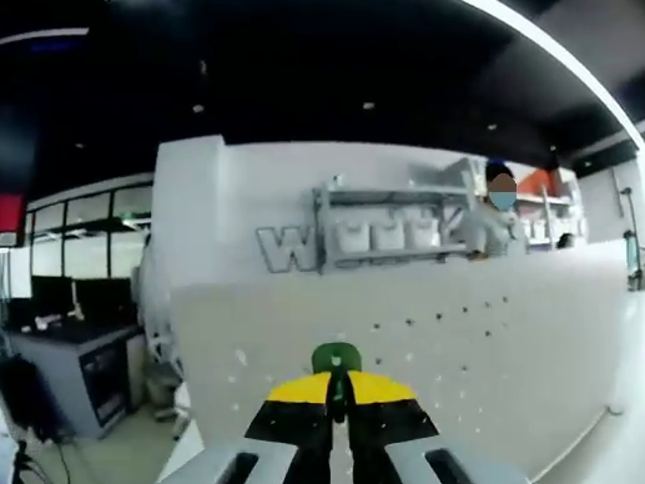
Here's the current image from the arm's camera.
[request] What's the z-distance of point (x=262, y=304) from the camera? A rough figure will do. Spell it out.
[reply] Seventeen centimetres.
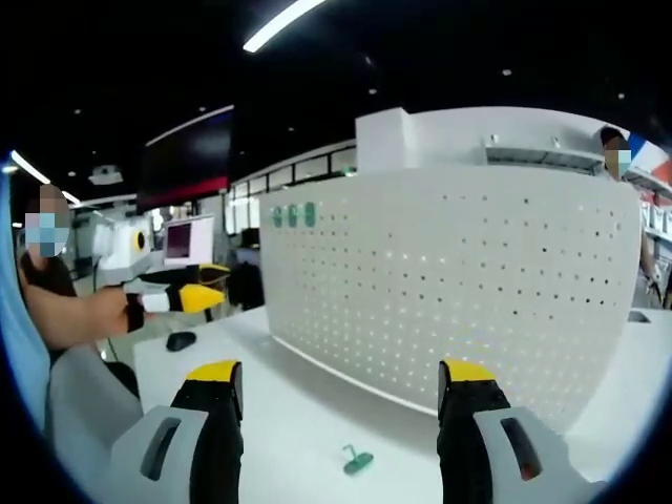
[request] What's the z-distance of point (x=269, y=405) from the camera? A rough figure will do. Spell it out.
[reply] Thirty-one centimetres.
